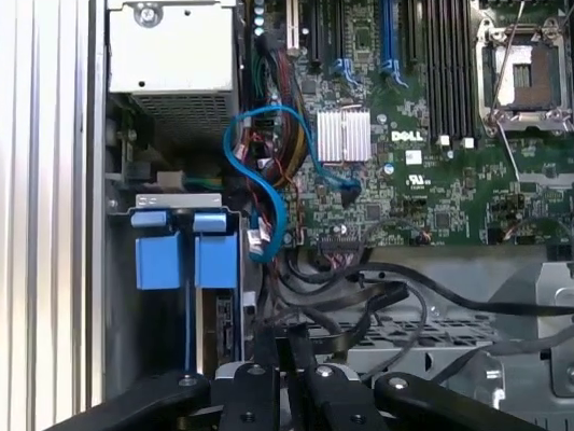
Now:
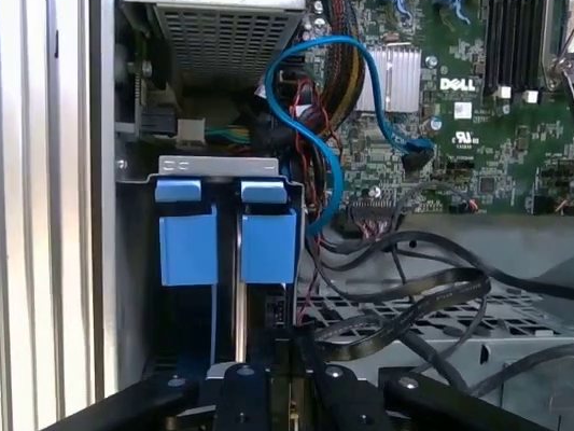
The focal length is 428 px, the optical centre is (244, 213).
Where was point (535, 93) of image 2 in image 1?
[471, 139]
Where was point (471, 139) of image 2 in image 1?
[423, 181]
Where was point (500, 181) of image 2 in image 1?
[454, 216]
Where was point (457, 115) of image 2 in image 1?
[408, 161]
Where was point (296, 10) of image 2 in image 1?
[226, 91]
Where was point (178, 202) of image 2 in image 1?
[148, 227]
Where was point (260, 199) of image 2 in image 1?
[207, 223]
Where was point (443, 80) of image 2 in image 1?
[393, 133]
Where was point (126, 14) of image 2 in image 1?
[114, 100]
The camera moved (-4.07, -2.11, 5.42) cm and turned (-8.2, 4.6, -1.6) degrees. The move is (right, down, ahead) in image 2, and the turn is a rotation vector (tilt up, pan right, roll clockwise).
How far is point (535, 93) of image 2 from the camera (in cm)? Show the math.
Match in image 1: (471, 139)
Lens distortion: small
With the camera's turn undone = (471, 139) rotated by (8.2, -4.6, 1.6) degrees = (438, 84)
Disparity in x = 438 − 535 = -97 px
Pixels from centre = 438 − 244 = 194 px
Depth = (focal length × move right − pixels from centre × move ahead) ÷ disparity = (428 × (-4.07) − 194 × 5.42) ÷ (-97) = (-1741.96 − 1051.48) ÷ (-97) = -2793.44 ÷ (-97) = 28.8 cm
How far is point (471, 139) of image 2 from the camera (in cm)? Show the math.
Match in image 1: (423, 181)
Lens distortion: small
With the camera's turn undone = (423, 181) rotated by (8.2, -4.6, 1.6) degrees = (389, 125)
Disparity in x = 389 − 471 = -82 px
Pixels from centre = 389 − 244 = 145 px
Depth = (focal length × move right − pixels from centre × move ahead) ÷ disparity = (428 × (-4.07) − 145 × 5.42) ÷ (-82) = (-1741.96 − 785.9) ÷ (-82) = -2527.86 ÷ (-82) = 30.8 cm
